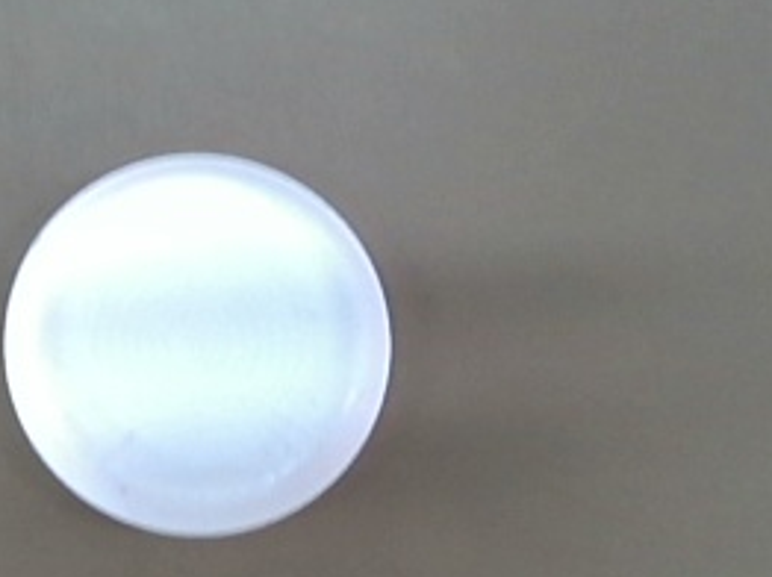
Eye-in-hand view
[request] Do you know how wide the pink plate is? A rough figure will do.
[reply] 184 millimetres
